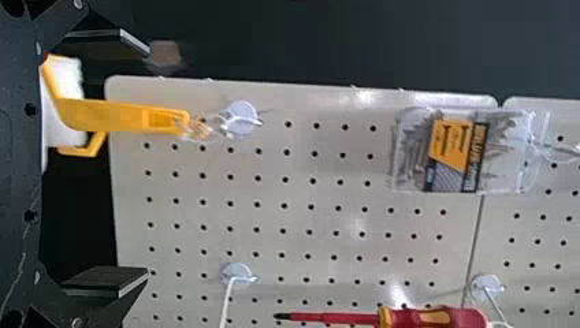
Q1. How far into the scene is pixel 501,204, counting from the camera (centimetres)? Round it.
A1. Close to 32 cm.

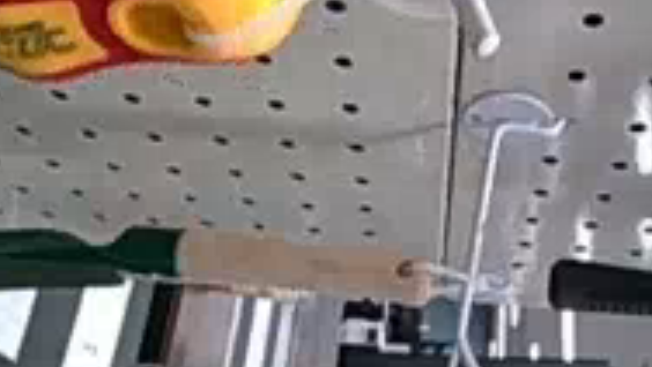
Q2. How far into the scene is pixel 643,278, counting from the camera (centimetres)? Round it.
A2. Close to 27 cm.

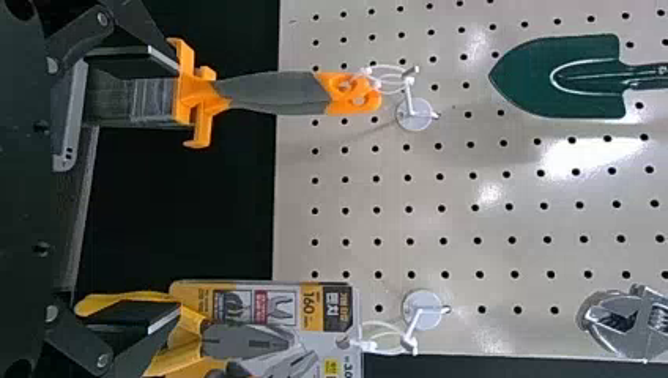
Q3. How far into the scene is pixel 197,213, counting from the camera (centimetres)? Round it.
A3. Close to 35 cm.

